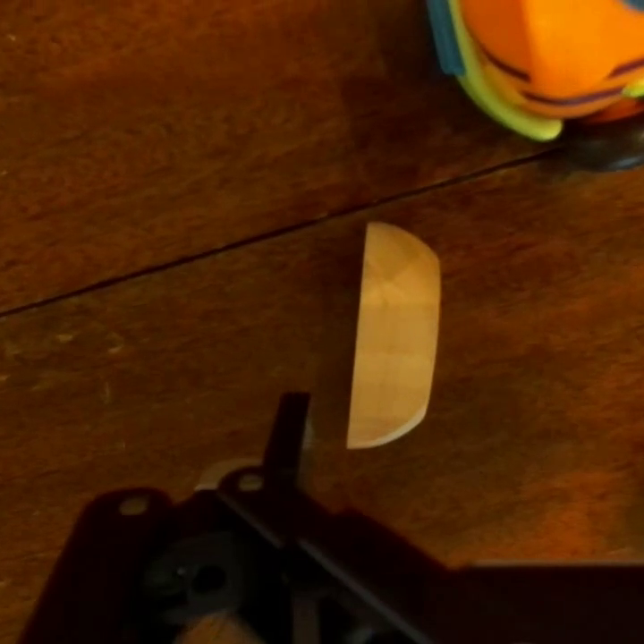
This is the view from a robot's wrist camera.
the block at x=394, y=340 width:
2.3 cm
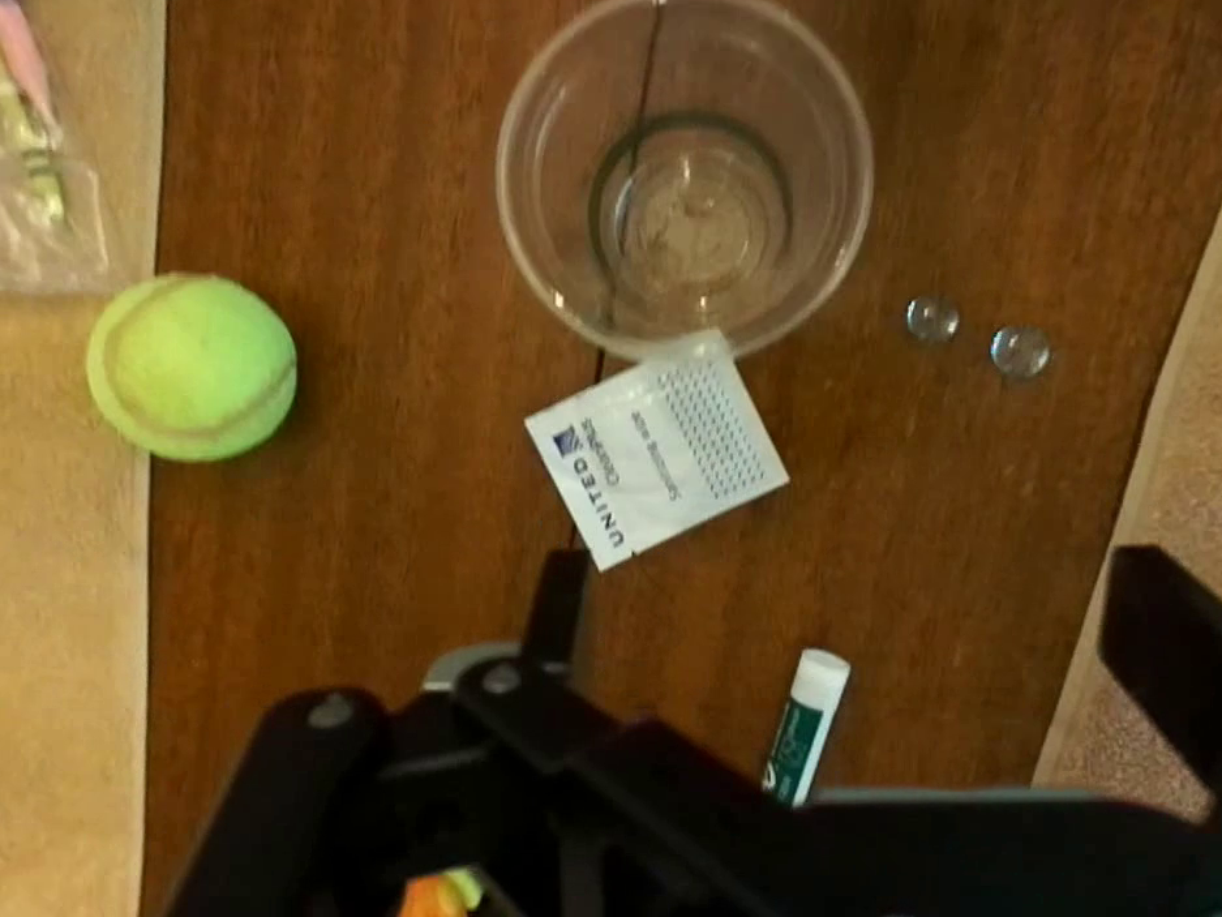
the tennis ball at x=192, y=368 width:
7.0 cm
